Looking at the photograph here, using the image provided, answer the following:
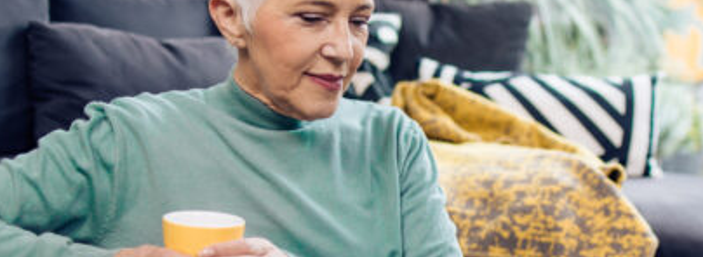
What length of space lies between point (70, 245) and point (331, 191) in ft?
0.99

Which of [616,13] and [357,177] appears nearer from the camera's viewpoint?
[357,177]

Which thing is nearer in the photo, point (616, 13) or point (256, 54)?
point (256, 54)

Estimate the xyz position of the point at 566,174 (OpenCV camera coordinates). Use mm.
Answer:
(418, 90, 1619)

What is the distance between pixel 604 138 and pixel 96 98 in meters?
1.28

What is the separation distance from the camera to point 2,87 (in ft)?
6.11

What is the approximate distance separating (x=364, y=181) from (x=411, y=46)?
5.00 ft

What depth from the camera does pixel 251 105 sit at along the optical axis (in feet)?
3.33

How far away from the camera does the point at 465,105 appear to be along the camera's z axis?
2.05 meters

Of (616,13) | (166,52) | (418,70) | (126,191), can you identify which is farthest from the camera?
(616,13)

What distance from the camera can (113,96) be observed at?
1.85 meters

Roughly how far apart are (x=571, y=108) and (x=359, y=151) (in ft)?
4.31

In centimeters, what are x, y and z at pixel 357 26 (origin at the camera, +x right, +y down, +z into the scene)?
(1, -12, 99)

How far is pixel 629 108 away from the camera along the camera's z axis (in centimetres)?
225

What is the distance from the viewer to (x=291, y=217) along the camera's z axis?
98cm

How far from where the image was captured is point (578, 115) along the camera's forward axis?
2.23m

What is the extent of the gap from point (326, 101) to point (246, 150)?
0.36ft

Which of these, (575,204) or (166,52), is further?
(166,52)

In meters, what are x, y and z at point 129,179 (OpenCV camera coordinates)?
(-0.24, 0.06, 0.95)

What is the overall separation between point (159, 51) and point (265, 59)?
105cm

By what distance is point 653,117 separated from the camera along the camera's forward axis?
2.26 metres

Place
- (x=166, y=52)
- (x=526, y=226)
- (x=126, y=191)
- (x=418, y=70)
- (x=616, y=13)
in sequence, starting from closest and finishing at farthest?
(x=126, y=191), (x=526, y=226), (x=166, y=52), (x=418, y=70), (x=616, y=13)

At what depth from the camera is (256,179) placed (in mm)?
982
